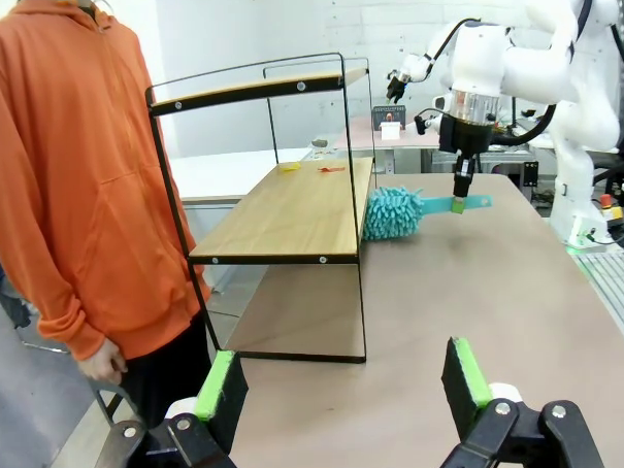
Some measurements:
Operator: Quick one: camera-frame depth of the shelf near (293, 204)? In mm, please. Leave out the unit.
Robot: 538
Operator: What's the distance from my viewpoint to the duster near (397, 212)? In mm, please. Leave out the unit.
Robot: 714
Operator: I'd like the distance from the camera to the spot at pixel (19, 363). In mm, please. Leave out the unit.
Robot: 1294
